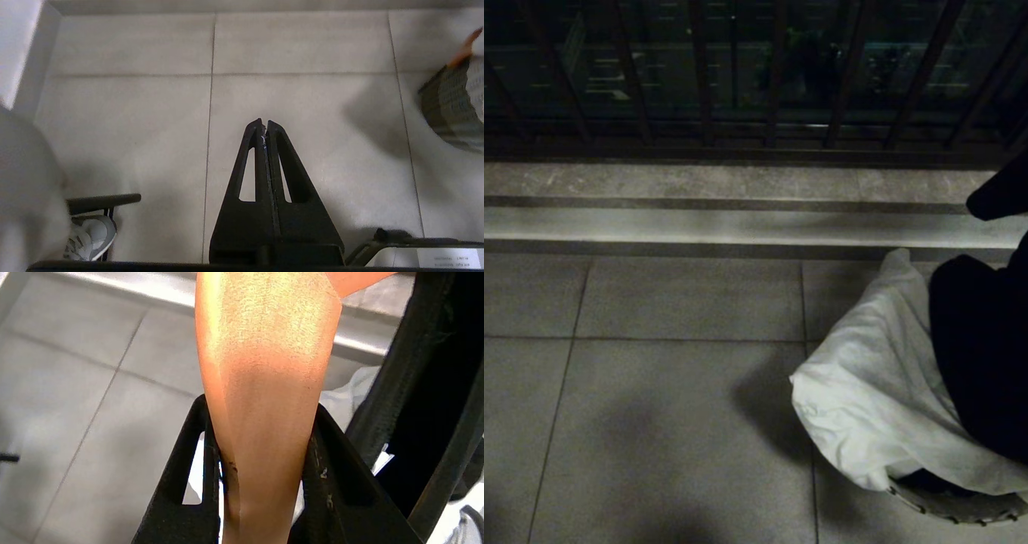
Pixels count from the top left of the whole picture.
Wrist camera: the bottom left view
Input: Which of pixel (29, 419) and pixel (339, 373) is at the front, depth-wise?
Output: pixel (339, 373)
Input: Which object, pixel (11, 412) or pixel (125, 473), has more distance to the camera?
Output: pixel (11, 412)
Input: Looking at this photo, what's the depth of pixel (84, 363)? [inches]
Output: 45.5 in
